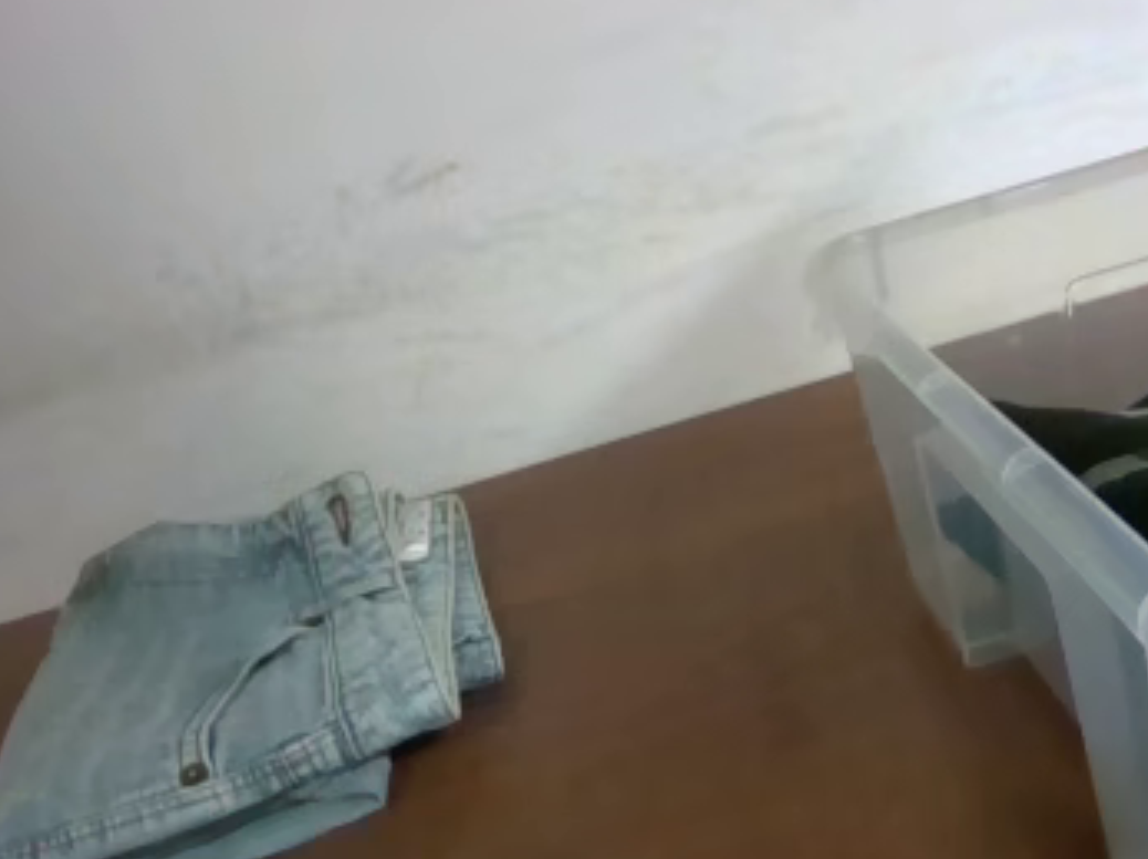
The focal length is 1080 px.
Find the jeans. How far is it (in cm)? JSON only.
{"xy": [277, 641], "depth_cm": 47.0}
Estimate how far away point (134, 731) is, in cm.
40.7
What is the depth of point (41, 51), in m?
0.51
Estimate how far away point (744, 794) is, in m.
0.36
